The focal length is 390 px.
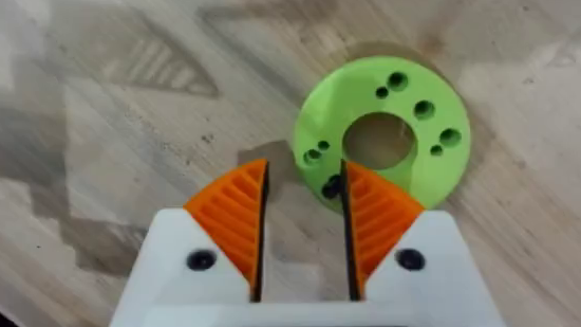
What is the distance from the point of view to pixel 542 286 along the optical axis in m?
0.229

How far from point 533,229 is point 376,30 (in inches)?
5.64

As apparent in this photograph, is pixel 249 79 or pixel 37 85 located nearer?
pixel 249 79

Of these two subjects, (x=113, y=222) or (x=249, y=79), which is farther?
(x=113, y=222)

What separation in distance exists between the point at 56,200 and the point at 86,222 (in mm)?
25

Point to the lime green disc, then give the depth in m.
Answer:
(383,131), 0.211 m

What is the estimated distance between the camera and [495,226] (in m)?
0.221

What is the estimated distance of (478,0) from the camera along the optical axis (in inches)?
7.17

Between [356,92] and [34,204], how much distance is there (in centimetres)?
23.4

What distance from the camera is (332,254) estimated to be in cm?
24.6

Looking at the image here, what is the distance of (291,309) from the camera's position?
0.112 meters

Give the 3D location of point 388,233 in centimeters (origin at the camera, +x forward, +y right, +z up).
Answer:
(15.1, 3.8, -2.7)

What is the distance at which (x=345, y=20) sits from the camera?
195mm

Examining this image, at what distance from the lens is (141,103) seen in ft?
0.756

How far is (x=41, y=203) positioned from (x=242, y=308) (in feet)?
0.721

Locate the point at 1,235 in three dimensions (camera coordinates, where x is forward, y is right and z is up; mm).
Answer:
(286, -211, -52)

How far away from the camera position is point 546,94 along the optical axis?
0.628 ft

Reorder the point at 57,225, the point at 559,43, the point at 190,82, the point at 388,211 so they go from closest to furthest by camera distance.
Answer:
the point at 388,211 → the point at 559,43 → the point at 190,82 → the point at 57,225
